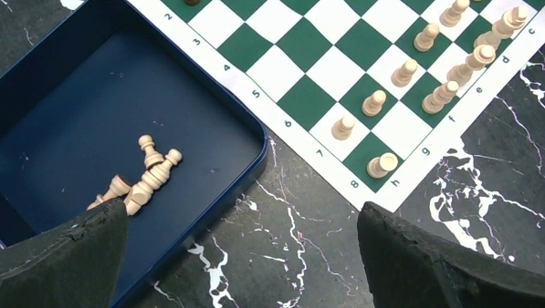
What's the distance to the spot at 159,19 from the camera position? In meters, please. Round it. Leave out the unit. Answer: 0.35
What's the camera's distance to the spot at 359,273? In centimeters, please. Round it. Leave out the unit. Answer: 31
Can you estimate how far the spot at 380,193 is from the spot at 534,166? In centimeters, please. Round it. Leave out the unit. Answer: 13
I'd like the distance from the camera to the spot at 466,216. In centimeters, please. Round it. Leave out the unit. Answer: 32
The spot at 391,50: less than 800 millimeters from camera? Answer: yes
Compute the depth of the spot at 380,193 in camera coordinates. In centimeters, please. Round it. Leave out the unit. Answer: 32
